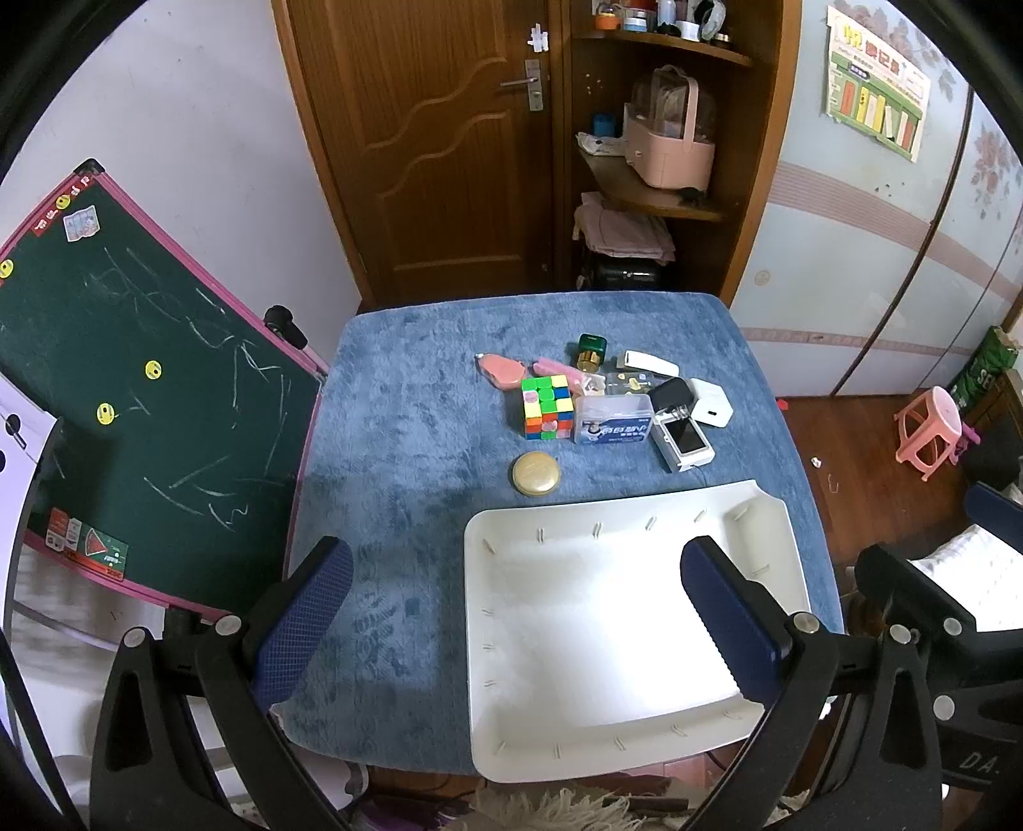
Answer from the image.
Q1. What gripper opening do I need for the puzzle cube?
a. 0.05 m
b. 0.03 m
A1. a.

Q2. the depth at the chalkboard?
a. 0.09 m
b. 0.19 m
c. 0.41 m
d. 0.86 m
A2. c.

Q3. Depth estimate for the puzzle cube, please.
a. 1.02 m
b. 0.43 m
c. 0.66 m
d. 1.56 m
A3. b.

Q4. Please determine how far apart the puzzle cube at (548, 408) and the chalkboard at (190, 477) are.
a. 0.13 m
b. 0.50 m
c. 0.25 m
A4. b.

